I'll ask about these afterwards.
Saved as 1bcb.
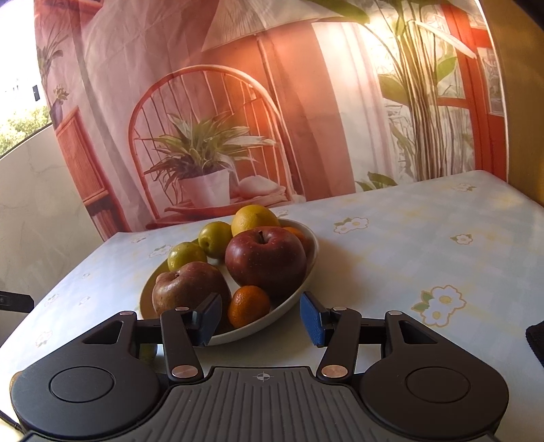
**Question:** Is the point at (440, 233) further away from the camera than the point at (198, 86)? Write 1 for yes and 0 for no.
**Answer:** 0

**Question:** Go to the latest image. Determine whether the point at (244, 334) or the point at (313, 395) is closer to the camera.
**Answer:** The point at (313, 395)

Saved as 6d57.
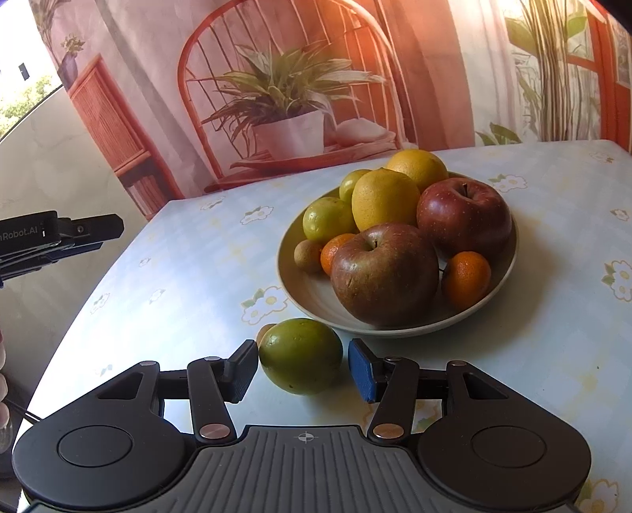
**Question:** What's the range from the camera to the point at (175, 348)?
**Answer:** 24.8 centimeters

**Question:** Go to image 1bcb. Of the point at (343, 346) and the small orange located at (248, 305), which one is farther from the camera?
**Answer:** The small orange located at (248, 305)

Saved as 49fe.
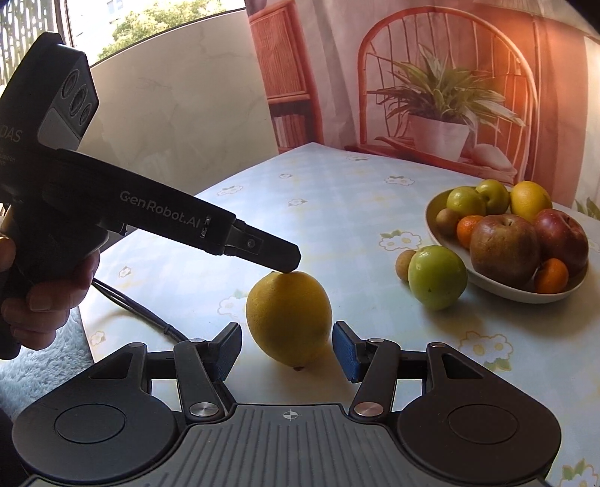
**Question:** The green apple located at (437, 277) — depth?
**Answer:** 17.3 centimeters

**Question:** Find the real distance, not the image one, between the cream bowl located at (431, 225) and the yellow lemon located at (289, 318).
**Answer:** 19.2 centimeters

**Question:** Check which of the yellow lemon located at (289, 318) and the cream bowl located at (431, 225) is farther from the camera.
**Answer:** The cream bowl

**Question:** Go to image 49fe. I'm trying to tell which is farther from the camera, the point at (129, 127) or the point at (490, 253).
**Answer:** The point at (129, 127)

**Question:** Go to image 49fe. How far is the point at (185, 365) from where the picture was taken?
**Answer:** 7.6 centimeters

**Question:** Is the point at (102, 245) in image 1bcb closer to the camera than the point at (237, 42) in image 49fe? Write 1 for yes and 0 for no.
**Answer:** 1

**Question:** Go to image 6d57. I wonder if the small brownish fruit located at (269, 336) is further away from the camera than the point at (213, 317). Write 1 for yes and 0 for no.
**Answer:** 0

